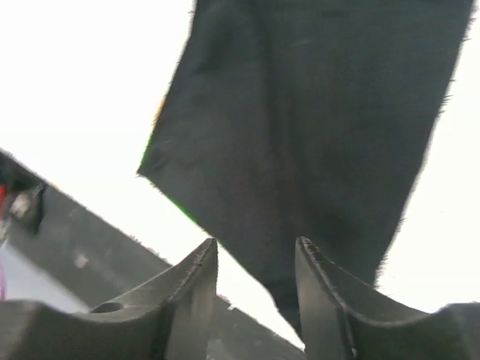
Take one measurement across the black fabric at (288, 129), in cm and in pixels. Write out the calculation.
Physical span ≈ 18.1 cm
Opposite edges: (169, 89), (418, 173)
Apparent span = √((418 - 169)² + (173 - 89)²) = 263 px
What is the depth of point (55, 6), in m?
0.284
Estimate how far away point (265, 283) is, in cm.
24.0
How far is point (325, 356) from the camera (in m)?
0.077
